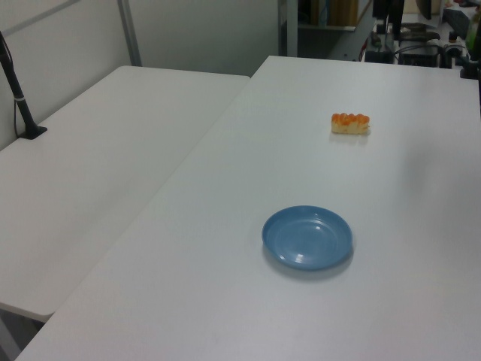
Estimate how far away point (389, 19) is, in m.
1.156
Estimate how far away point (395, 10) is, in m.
1.137
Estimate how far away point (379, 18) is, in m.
1.067
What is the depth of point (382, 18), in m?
1.065
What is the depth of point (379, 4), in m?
1.038
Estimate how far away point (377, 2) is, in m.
1.038
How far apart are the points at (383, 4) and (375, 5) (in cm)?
1.9
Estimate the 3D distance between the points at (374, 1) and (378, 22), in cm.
5.3
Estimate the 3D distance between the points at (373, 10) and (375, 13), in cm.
0.8
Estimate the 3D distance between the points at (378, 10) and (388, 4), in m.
0.024
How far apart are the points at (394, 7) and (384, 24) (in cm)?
9.5
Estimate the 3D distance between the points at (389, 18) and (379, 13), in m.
0.123
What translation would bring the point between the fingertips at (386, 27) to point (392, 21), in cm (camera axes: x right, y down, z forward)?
2.4, -2.4, 2.7
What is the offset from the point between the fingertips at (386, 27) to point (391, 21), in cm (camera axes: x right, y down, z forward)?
2.1, -2.5, 2.9
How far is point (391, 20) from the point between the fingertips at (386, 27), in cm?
4.4
